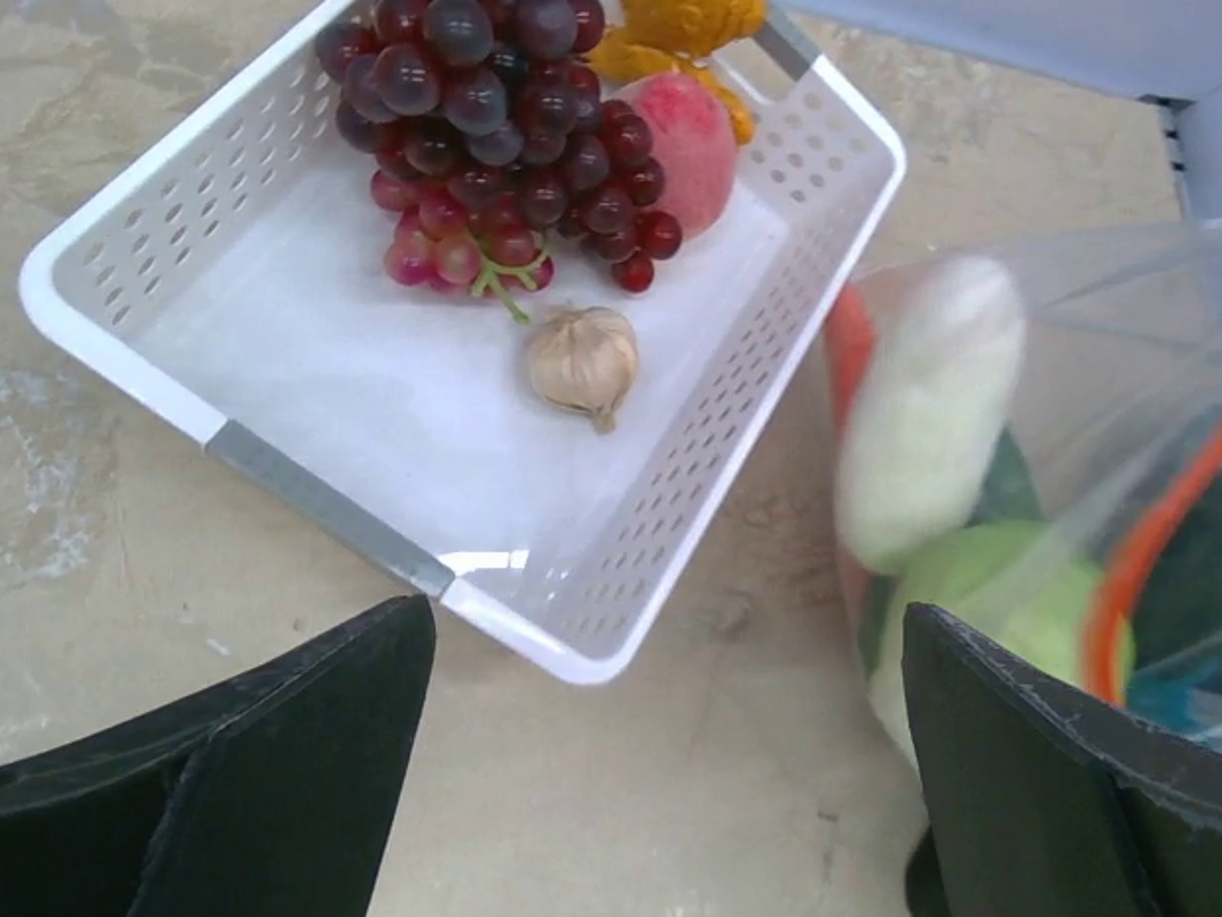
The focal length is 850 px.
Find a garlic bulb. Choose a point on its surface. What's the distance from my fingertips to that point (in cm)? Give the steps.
Where the fingertips would meet: pixel (664, 618), depth ≈ 14.8 cm
Garlic bulb: pixel (582, 350), depth ≈ 34.7 cm
Ahead = object depth - fingertip depth = 34.7 - 14.8 = 19.9 cm
Right of the fingertips ≈ -4.3 cm
Down from the fingertips ≈ -7.6 cm
Distance = √(ahead² + right² + down²) = √(19.9² + (-4.3)² + (-7.6)²) = 21.7 cm
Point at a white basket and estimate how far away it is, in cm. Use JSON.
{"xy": [205, 284], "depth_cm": 32.1}
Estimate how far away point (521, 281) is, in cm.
35.3
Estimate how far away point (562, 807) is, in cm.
35.2
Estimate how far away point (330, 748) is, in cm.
10.7
